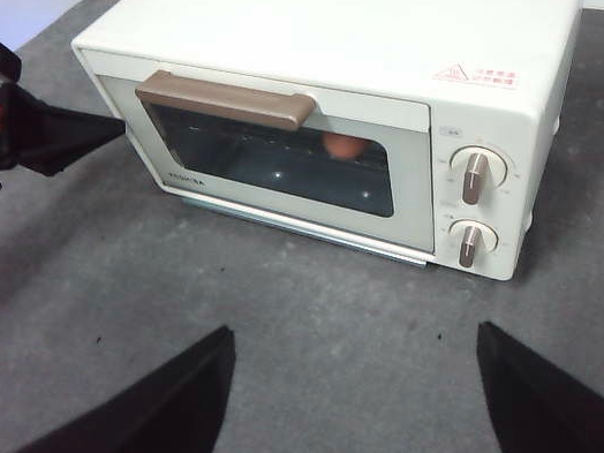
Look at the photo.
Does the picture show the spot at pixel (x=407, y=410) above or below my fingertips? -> In the picture, the spot at pixel (x=407, y=410) is below the fingertips.
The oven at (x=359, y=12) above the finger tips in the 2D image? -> Yes.
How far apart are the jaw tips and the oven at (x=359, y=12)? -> It measures 31.4 cm.
